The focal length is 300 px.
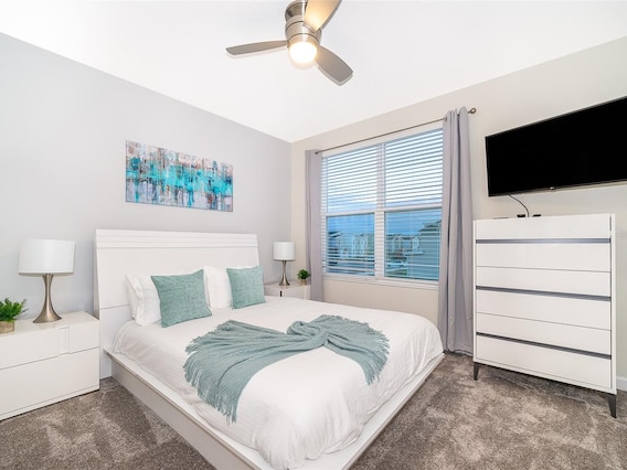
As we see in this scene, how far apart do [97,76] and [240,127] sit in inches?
65.1

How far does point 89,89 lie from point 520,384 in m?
4.62

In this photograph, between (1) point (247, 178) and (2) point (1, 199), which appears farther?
(1) point (247, 178)

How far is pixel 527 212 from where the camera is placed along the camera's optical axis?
9.49 ft

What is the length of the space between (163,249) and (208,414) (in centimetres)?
194

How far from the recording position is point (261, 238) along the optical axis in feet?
14.3

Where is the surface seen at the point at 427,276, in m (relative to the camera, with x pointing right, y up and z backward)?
(1.34, -0.49, -3.58)

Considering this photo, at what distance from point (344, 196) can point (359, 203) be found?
10.4 inches

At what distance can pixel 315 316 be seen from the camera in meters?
2.64

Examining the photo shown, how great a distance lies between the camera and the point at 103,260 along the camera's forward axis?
8.64 feet

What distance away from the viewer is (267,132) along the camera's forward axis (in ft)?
14.6

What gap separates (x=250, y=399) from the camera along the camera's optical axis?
1379 millimetres

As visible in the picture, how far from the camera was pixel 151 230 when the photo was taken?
10.4ft

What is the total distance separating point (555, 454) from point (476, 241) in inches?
60.4

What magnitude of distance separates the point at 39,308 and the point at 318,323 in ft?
7.67

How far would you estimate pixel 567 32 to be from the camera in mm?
2449

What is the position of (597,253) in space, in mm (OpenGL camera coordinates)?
(2021, -130, -2201)

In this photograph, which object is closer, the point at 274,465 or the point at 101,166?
the point at 274,465

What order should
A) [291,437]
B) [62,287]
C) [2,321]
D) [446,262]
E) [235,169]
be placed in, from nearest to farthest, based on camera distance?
[291,437]
[2,321]
[62,287]
[446,262]
[235,169]

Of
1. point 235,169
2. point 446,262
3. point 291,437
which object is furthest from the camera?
point 235,169

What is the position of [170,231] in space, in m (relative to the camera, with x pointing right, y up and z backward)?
(-1.58, 0.04, -3.30)

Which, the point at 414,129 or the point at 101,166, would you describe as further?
the point at 414,129

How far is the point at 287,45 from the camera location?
6.86ft
